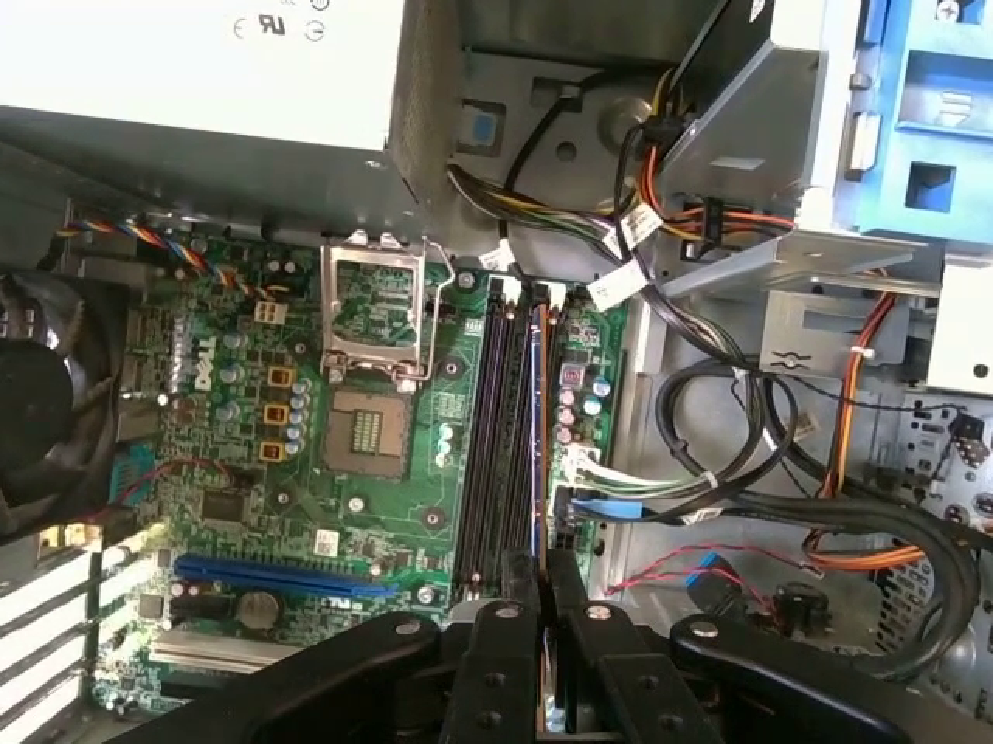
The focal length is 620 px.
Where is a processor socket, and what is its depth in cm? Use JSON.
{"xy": [370, 427], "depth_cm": 30.3}
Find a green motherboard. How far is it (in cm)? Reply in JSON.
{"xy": [374, 467], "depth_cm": 30.2}
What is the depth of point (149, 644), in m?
0.31
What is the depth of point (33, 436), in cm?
21.1
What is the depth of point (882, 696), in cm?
8.5
